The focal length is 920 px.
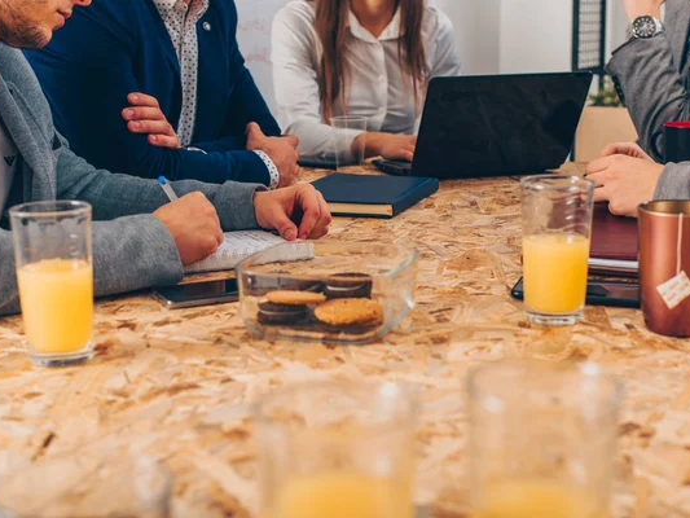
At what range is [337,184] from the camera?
1924 mm

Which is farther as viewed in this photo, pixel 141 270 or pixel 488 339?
pixel 141 270

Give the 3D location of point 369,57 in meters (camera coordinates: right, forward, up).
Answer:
(0.08, 3.04, 0.67)

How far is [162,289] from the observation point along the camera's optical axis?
1235 mm

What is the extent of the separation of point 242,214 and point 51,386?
0.73 meters

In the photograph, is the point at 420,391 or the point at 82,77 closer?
the point at 420,391

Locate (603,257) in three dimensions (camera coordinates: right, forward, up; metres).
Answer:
(0.36, 1.28, 0.00)

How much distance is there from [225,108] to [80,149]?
486mm

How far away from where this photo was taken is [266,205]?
5.21ft

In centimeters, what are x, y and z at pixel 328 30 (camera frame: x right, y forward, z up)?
(-5, 289, 72)

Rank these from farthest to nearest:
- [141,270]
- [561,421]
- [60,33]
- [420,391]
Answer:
[60,33] → [141,270] → [420,391] → [561,421]

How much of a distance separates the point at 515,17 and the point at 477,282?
166 inches

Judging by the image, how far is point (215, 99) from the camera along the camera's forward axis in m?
2.32

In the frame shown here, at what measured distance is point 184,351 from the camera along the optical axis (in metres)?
1.01

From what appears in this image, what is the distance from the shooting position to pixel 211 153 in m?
2.09

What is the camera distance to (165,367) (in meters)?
0.96

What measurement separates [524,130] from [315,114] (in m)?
0.86

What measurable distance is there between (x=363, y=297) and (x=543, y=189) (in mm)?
266

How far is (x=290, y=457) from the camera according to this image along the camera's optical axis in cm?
50

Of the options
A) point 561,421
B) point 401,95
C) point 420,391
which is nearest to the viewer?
point 561,421

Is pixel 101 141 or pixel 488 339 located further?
pixel 101 141

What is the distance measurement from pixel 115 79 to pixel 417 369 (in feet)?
4.17

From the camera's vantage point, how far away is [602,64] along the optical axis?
5176 mm
